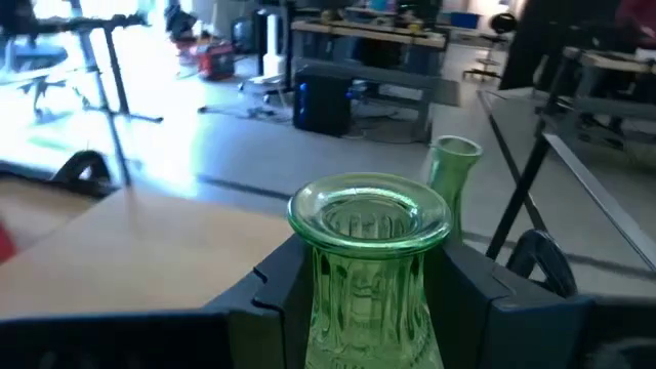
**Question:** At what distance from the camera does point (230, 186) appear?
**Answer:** roughly 2.1 metres

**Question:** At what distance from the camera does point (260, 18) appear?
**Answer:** roughly 3.7 metres

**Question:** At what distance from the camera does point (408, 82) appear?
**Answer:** roughly 2.9 metres

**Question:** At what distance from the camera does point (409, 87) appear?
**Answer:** roughly 2.9 metres

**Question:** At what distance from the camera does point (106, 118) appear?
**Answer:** roughly 2.9 metres

